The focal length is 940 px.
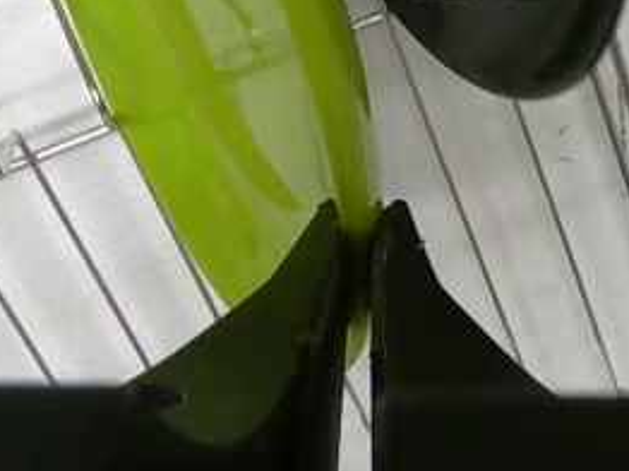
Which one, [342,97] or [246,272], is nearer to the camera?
[342,97]

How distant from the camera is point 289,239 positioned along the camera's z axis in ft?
0.66

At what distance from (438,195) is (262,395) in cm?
27.0

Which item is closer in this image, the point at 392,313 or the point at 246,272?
the point at 392,313

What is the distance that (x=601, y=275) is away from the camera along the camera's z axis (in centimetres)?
36.1

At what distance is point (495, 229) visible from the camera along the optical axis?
350 millimetres

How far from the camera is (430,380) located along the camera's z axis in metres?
0.08

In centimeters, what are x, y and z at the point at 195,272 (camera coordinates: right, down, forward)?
(-4.2, 1.2, 34.9)

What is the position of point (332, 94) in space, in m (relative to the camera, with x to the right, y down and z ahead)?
(0.003, -0.020, 0.134)

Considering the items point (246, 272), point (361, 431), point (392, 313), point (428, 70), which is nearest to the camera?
point (361, 431)

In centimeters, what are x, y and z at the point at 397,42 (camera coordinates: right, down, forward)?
(2.8, -6.6, 31.5)

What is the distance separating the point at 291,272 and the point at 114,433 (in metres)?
0.08

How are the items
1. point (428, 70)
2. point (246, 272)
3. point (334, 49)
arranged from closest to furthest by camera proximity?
point (334, 49)
point (246, 272)
point (428, 70)

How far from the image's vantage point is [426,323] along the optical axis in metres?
0.10

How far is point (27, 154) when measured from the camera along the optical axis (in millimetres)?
325

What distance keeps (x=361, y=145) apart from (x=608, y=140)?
22.5 centimetres

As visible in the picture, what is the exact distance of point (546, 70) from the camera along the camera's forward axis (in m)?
0.22

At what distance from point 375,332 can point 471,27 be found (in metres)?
0.16

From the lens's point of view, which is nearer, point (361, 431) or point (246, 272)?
point (361, 431)

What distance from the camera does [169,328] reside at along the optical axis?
357 millimetres

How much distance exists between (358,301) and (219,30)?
9.9 cm

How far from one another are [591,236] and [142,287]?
0.550 ft

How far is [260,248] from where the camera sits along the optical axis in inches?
8.32
